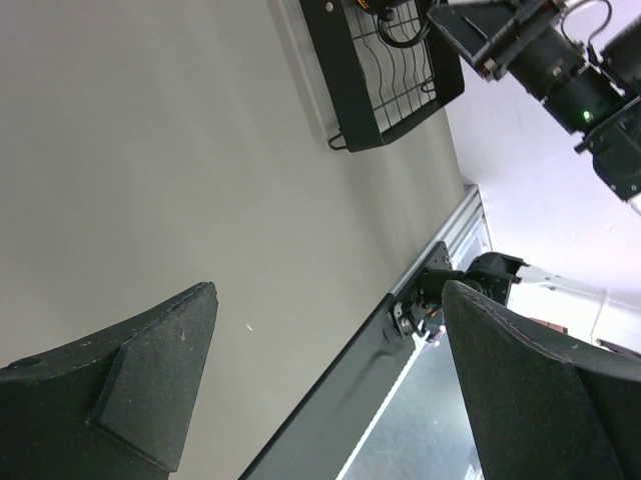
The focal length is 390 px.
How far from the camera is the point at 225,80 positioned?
1.193 feet

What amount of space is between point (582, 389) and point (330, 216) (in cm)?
41.3

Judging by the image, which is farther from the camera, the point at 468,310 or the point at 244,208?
the point at 244,208

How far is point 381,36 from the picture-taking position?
54.3 cm

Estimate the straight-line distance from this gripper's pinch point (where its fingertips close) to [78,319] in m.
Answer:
0.216

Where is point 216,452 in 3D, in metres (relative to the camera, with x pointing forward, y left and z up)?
(0.353, 0.099, -0.193)

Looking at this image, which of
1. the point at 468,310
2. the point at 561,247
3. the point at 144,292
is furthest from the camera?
the point at 561,247

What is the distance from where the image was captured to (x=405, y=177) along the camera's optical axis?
0.608 m

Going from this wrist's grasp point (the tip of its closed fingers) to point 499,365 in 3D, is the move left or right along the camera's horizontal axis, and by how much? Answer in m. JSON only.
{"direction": "right", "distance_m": 0.043}

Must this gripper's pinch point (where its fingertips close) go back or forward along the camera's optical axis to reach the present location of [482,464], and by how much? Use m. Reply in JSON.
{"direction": "back", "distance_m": 0.037}

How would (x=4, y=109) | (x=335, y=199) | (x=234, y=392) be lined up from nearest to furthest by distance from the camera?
(x=4, y=109)
(x=234, y=392)
(x=335, y=199)

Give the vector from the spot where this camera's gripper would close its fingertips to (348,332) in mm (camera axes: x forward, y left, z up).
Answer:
(348, -27, -97)

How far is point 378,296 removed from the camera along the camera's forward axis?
1.811 ft

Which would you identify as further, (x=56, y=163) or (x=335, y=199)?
(x=335, y=199)

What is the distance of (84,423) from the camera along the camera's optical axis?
0.234 ft

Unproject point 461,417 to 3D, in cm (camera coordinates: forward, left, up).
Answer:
(75.4, -26.3, -34.4)

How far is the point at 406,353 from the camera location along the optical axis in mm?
600

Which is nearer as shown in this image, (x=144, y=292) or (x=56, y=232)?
(x=56, y=232)

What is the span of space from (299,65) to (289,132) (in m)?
0.080

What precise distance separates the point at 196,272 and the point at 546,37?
41.0cm

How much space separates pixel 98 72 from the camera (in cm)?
28.2

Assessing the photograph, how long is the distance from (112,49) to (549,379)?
341 mm

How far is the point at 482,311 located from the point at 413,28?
2.061 ft

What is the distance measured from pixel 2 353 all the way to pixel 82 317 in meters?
0.047

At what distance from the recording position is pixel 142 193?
1.003 ft

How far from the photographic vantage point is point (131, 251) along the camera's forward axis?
0.980ft

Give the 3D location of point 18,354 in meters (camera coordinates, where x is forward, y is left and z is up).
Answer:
(0.246, 0.196, -0.072)
